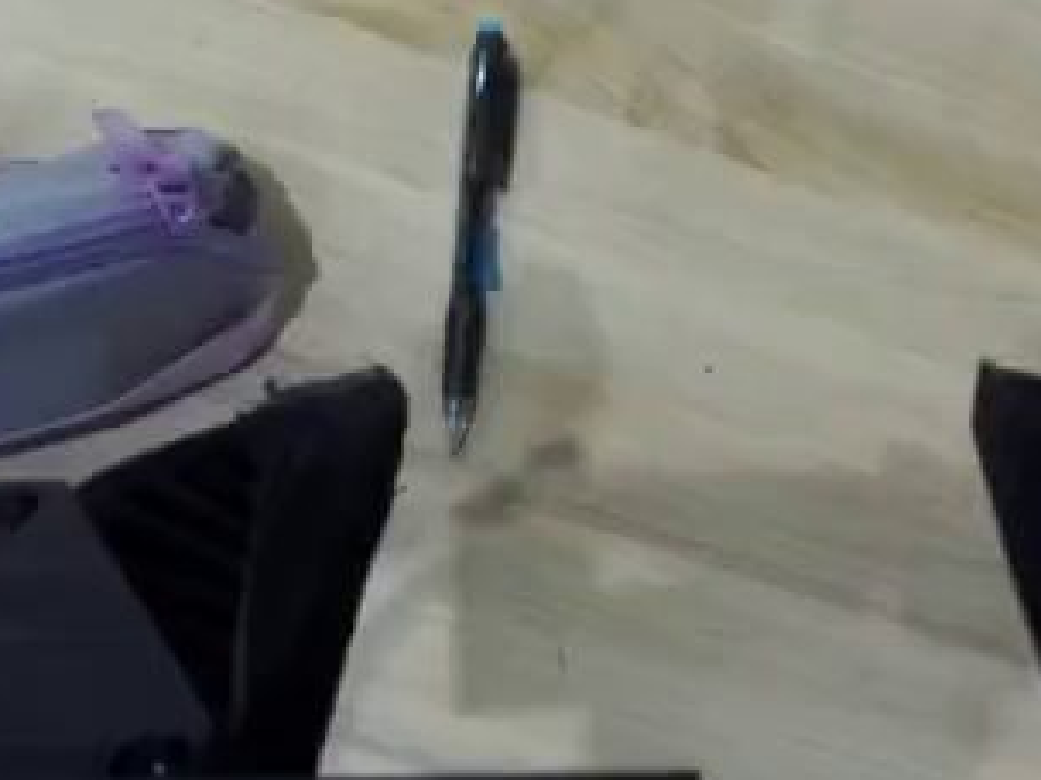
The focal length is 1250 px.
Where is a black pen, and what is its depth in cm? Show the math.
Pixel: (481, 230)
Edges: (457, 453), (500, 24)
Apparent size = √((500 - 457)² + (453 - 24)²) = 431 px
Actual size ≈ 14.7 cm
Depth = focal length · actual size / apparent size = 1250 · 14.7 / 431 = 42.6 cm
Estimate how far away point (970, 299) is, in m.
0.447
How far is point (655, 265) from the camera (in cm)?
43.4
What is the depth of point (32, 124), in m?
0.415
